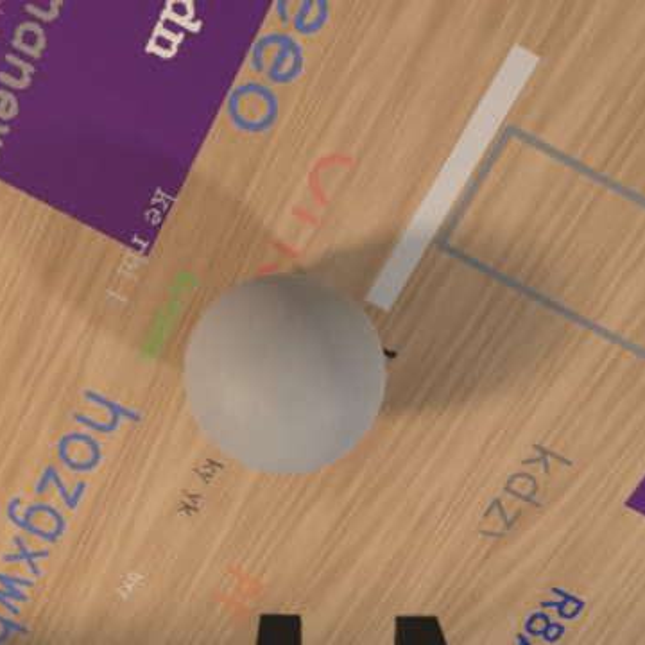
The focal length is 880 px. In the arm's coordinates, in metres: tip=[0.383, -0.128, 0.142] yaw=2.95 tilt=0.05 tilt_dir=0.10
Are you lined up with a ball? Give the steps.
Ball: pixel (283, 373)
Going straight down, the gripper lands at: (335, 356)
Gap right in the image ≈ -0.016 m
Gap up in the image ≈ -0.003 m
Image right, in the arm's axes = (cos(yaw), sin(yaw)) = (cos(2.95), sin(2.95)) = (-0.982, 0.190)
Image up, in the arm's axes = (-sin(yaw), cos(yaw)) = (-0.190, -0.982)
Move = gap right · image right + gap up · image up = -0.016 · (-0.982, 0.190) + (-0.003) · (-0.190, -0.982) = (0.016, 0.000) m
Goal = tip + move = (0.383, -0.128) + (0.016, 0.000) = (0.399, -0.128) m
Length of the move = √(0.016² + 0.000²) = 0.016 m
Lined up (within 0.02 m)? 0.016 < 0.02, so yes
